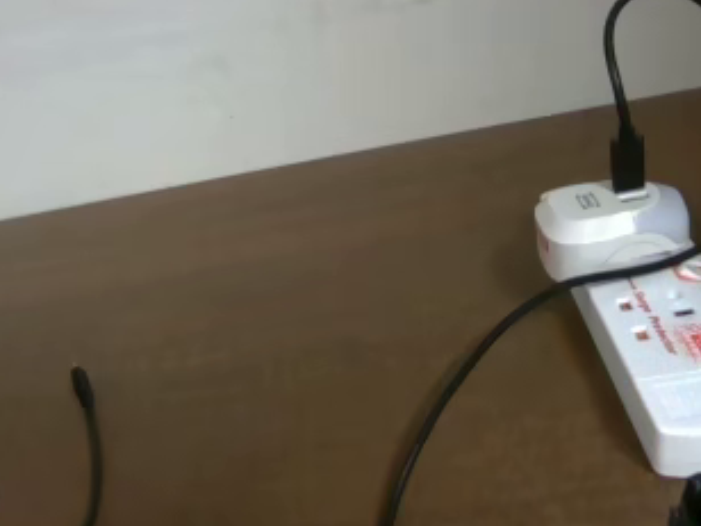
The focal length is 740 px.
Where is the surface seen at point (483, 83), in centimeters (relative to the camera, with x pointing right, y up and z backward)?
(10.7, 14.6, -59.7)

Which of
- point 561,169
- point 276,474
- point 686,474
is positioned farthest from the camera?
point 561,169

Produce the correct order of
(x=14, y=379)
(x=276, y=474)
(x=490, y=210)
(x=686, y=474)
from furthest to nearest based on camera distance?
(x=490, y=210) > (x=14, y=379) > (x=276, y=474) > (x=686, y=474)

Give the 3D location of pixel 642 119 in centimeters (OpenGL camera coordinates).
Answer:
(22.5, 11.1, -57.3)

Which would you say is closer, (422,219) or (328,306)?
(328,306)

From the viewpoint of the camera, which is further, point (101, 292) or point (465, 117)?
point (465, 117)

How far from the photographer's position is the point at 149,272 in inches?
20.25

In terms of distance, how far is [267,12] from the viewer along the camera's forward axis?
56.2 centimetres

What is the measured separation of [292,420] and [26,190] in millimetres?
395

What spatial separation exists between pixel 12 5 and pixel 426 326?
40.8 cm

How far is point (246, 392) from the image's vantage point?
1.266 ft

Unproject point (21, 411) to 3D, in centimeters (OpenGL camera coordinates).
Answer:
(-18.3, -8.2, -40.7)

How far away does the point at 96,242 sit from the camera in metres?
0.569

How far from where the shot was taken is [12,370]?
0.444 metres

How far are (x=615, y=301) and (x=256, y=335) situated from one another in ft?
0.643

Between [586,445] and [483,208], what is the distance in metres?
0.217

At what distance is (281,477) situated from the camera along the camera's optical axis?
33.3cm

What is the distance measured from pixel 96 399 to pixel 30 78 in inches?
12.15

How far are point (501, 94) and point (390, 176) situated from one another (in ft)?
0.396

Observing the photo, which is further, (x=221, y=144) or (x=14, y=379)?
(x=221, y=144)

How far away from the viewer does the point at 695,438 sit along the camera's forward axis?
28.4 cm

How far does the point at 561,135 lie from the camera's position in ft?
1.882

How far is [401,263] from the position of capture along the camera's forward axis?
1.521 feet
